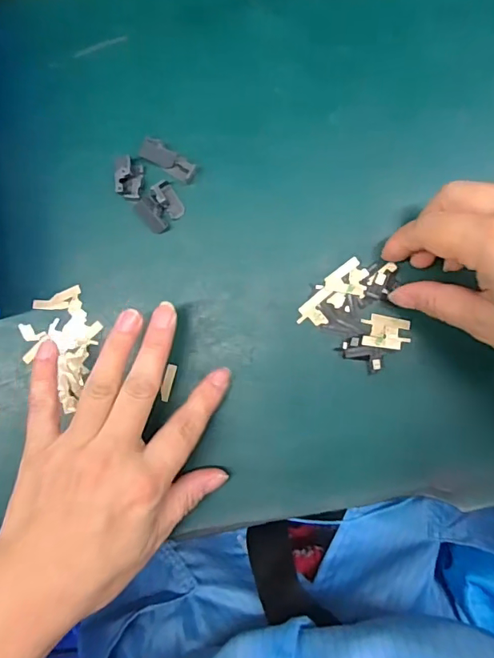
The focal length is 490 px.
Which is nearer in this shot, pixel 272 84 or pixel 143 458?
pixel 143 458

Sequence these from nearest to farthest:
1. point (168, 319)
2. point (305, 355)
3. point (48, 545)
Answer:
point (48, 545), point (168, 319), point (305, 355)

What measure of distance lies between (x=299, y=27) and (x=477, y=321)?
201 millimetres

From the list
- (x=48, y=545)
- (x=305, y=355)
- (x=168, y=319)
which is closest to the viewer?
(x=48, y=545)

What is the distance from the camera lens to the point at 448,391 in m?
0.280

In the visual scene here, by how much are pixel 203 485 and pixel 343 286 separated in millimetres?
138

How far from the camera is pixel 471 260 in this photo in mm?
214

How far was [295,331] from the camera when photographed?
0.944 feet

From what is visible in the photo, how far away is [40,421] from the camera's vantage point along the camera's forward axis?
25.0 centimetres

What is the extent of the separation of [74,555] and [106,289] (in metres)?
0.145

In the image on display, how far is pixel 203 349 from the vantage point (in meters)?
0.291

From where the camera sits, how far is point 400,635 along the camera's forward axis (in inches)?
8.97

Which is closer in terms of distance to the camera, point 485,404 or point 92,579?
point 92,579

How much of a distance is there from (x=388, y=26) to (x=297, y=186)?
109 millimetres

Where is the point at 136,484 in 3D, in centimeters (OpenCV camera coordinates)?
(-5.4, 7.6, 24.1)

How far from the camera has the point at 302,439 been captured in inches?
11.50

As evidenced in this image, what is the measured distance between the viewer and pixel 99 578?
0.759 ft

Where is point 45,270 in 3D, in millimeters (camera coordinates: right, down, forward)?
(-123, -35, 295)

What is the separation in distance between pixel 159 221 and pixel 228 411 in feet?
0.392

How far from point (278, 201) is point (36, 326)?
0.164 m

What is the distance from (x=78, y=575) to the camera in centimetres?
22.8

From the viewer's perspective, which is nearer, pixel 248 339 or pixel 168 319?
pixel 168 319

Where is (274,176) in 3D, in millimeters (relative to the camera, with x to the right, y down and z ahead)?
(16, -90, 287)
